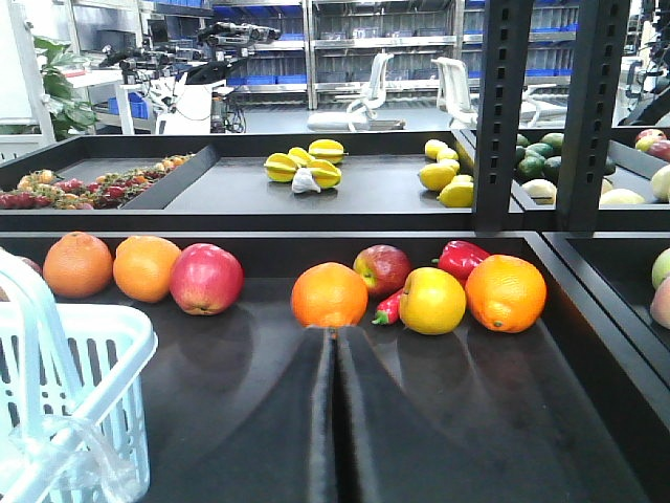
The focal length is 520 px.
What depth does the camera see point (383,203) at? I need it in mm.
1107 millimeters or so.
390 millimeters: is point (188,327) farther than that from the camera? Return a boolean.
True
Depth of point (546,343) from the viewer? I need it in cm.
That's 61.9 centimeters.
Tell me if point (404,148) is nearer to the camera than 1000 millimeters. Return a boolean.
False
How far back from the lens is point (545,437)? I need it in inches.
The depth is 18.9 inches.
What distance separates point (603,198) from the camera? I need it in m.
It's 0.943 meters away.
